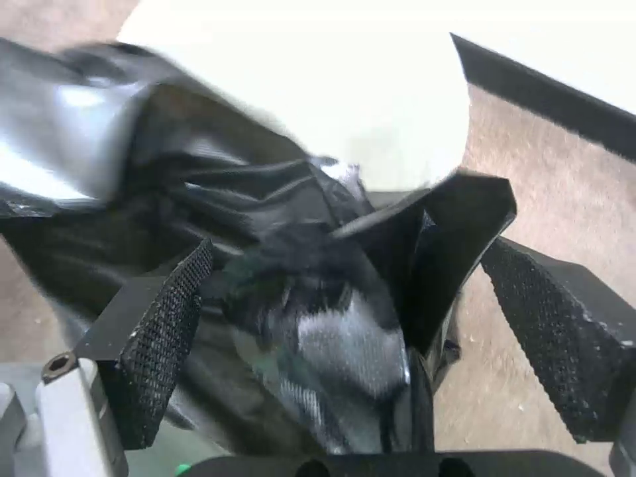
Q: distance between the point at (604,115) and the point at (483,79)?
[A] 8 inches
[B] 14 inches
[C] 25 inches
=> [A]
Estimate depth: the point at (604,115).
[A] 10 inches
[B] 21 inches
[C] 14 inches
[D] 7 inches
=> [B]
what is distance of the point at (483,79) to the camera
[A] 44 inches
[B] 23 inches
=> [B]
